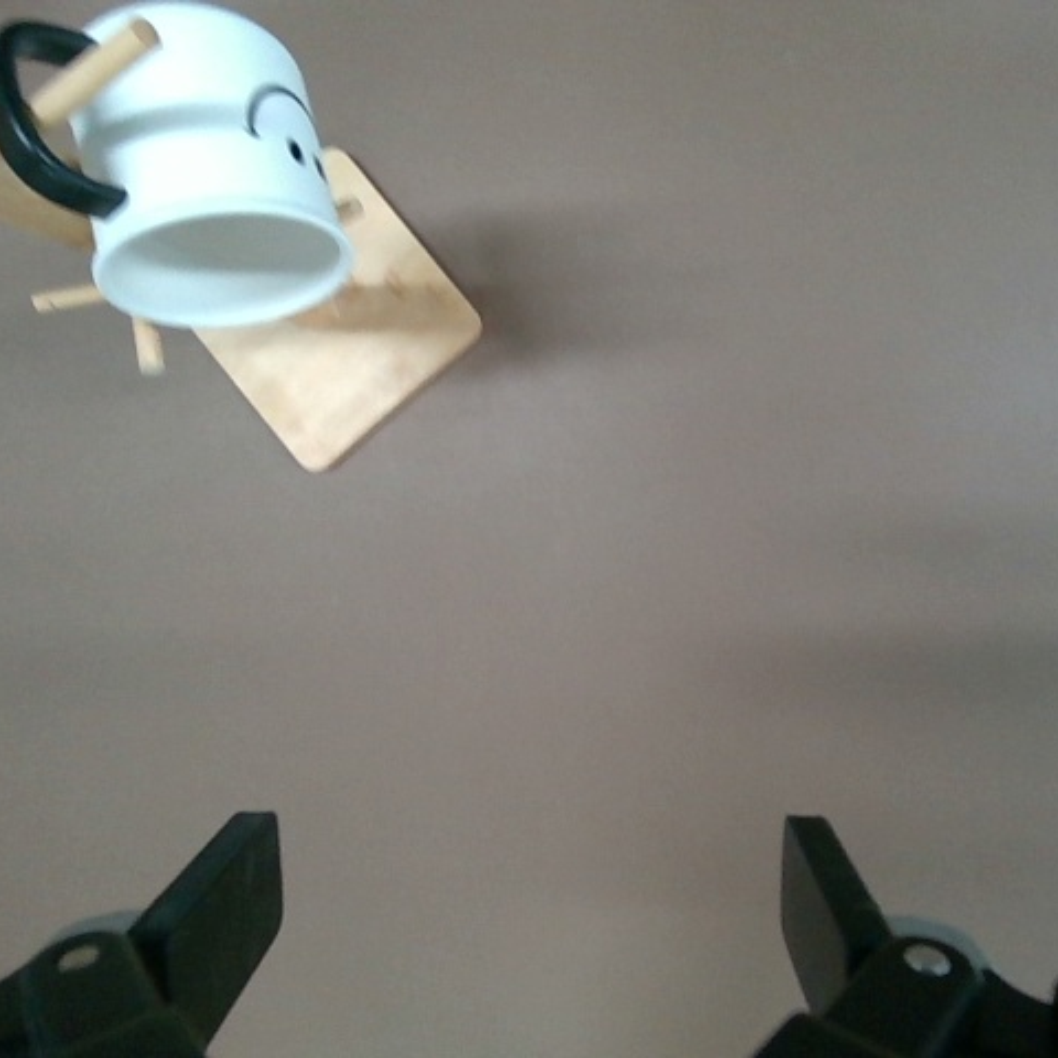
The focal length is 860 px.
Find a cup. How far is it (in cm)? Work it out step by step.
Pixel: (203, 181)
Edge pixels: (49, 198), (311, 122)
Apparent size = sqrt((311 - 49)**2 + (198 - 122)**2) = 273 px
Physical size ~ 9.7 cm
Depth = focal length * physical size / apparent size = 860 * 9.7 / 273 = 30.6 cm
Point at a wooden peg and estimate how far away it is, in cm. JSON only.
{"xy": [100, 65], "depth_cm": 25.1}
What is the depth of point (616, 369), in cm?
56.9
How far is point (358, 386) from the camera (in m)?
0.583
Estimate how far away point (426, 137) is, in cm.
56.9
